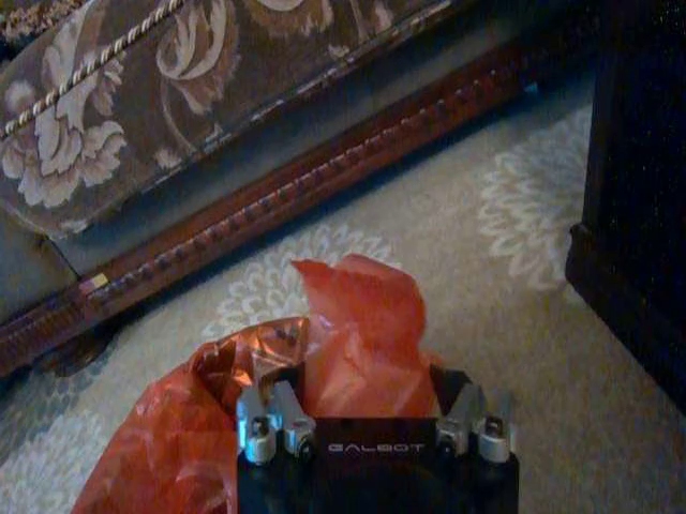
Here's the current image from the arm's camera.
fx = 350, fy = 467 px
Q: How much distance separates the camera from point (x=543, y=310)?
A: about 52 centimetres
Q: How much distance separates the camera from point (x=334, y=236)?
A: about 81 centimetres
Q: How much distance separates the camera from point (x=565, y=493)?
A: about 38 centimetres
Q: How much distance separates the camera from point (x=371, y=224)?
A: about 79 centimetres
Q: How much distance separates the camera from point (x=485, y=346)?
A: about 52 centimetres
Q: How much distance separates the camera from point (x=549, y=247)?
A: about 58 centimetres
